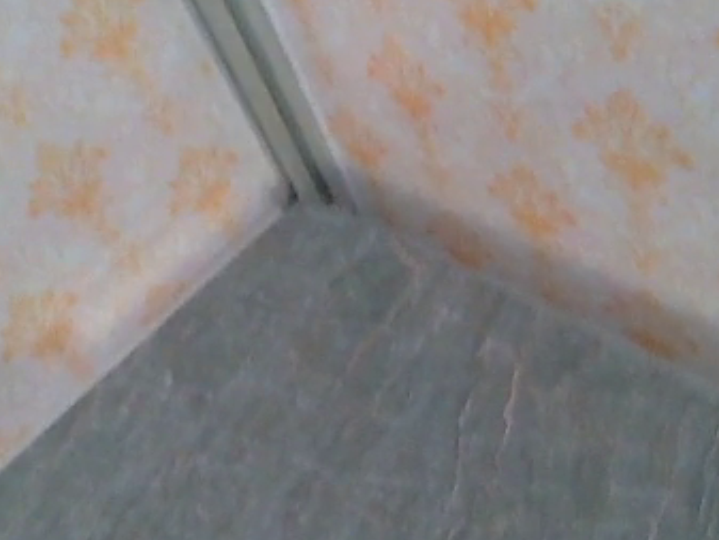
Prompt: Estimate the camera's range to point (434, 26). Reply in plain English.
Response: About 420 millimetres.

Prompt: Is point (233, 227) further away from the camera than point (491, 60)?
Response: yes

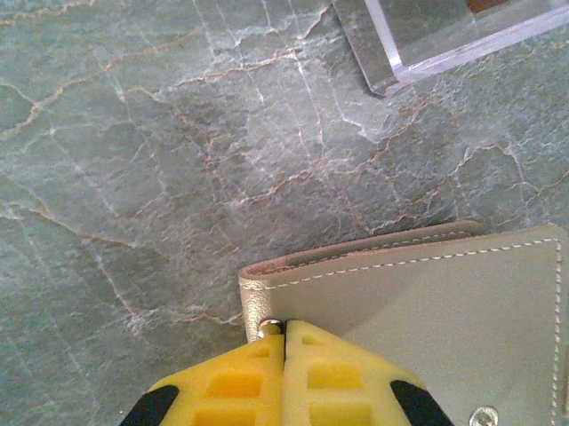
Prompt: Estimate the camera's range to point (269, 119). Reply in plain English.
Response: About 87 millimetres.

